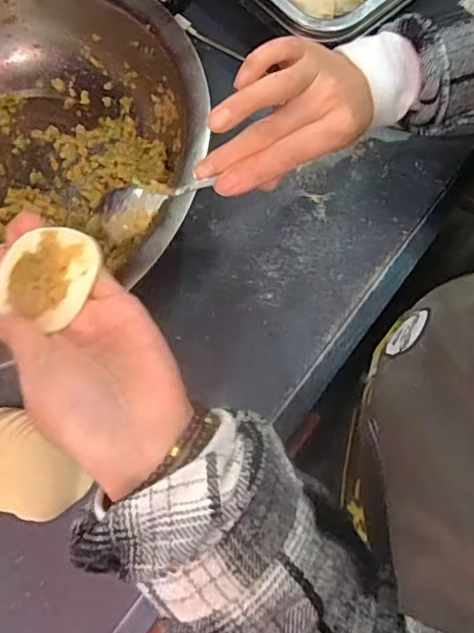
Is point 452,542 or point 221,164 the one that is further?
point 221,164

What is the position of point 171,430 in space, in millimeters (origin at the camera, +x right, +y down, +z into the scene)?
(-30, 46, 263)

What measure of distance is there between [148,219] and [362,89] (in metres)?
0.161

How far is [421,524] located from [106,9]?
42.6 centimetres

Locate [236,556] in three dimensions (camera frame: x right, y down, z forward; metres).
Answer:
(-0.001, 0.098, 0.270)

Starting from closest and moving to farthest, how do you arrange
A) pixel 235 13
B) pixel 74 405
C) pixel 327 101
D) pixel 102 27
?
pixel 74 405
pixel 327 101
pixel 102 27
pixel 235 13

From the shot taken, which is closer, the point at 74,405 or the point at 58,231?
the point at 74,405

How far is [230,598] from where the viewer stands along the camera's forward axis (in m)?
0.273

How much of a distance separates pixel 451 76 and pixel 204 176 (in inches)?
7.20

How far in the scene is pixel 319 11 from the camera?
0.452m

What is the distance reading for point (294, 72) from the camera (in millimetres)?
289

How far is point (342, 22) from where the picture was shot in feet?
1.409

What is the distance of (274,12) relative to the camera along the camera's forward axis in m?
0.435

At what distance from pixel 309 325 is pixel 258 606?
0.686ft

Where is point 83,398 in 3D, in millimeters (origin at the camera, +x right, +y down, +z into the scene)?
(-70, 33, 261)

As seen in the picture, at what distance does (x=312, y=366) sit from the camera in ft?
1.424

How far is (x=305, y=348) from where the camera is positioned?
43.9 cm

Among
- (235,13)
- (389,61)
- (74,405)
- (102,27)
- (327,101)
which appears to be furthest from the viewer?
(235,13)

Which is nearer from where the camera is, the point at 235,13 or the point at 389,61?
the point at 389,61

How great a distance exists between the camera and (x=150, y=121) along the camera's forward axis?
462mm

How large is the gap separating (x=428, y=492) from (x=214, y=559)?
0.339ft

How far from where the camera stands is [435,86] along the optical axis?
13.31 inches

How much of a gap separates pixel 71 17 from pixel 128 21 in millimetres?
64
